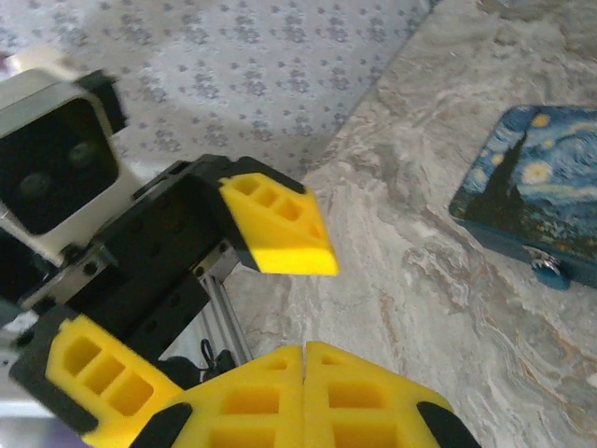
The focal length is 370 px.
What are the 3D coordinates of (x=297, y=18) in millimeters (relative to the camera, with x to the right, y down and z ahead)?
(-5, -361, 634)

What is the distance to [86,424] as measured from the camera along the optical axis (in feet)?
0.35

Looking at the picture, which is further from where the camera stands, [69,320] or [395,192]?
[395,192]

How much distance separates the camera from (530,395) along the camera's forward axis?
30.4 cm

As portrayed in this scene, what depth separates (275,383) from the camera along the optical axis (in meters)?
0.07

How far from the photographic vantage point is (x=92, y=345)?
123 millimetres

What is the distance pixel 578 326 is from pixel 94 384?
0.35 m

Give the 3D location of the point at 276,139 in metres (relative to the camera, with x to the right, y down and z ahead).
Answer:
(-0.046, -0.167, 0.719)

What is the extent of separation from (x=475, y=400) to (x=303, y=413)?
33.9 cm

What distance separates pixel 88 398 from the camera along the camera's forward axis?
11.0 centimetres

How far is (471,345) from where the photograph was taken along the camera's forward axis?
1.159ft

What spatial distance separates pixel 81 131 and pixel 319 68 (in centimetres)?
63.0

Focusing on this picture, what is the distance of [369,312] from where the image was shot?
0.46m

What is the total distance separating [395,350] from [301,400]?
37.6 cm

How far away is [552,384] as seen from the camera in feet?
0.97

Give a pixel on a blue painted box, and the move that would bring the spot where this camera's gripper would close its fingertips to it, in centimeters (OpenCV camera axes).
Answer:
(532, 196), offset (19.3, -5.9, 20.8)

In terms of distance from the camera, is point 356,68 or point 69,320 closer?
point 69,320
